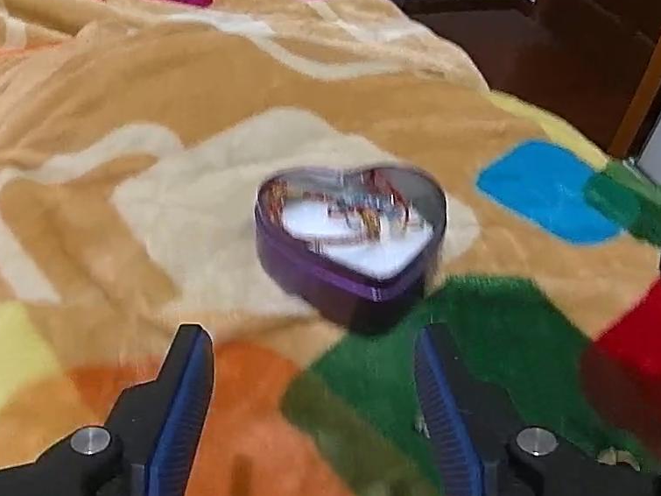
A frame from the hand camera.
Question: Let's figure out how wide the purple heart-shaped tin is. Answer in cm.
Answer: about 9.1 cm

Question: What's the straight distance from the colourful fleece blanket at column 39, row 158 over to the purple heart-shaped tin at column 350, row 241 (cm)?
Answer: about 20.1 cm

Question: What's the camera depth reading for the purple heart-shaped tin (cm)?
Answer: about 26.3 cm

